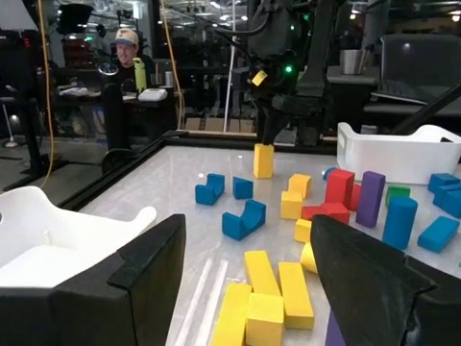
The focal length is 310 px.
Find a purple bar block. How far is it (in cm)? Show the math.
Pixel: (373, 182)
Endpoints: (364, 225), (375, 172)
Span in the image = √((375 − 364)² + (225 − 172)²) = 54 px
Physical span ≈ 7.7 cm
Depth = focal length × physical span ÷ span in the image = 310 × 7.7 ÷ 54 = 44.2 cm
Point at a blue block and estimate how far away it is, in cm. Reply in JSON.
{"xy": [436, 235], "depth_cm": 38.0}
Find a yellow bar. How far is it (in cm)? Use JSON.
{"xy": [298, 306], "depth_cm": 28.2}
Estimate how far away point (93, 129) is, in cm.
348.7
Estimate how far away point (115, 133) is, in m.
1.90
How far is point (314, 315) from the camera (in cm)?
29.0
